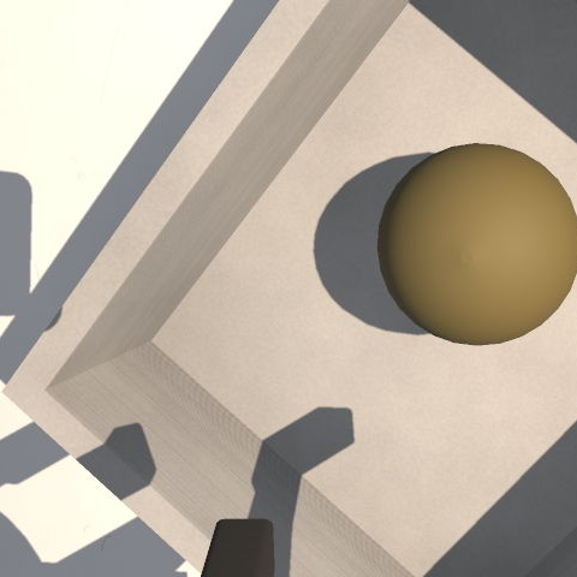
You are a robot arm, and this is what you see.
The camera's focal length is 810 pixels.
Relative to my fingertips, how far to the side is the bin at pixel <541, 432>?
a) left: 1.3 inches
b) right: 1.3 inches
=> b) right: 1.3 inches
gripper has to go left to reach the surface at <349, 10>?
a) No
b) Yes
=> b) Yes
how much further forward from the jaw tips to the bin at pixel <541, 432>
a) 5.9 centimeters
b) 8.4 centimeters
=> b) 8.4 centimeters
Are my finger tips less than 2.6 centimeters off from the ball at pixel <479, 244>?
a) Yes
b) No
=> b) No
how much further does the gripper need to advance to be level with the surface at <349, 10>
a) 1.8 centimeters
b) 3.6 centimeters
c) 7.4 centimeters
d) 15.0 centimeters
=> c) 7.4 centimeters
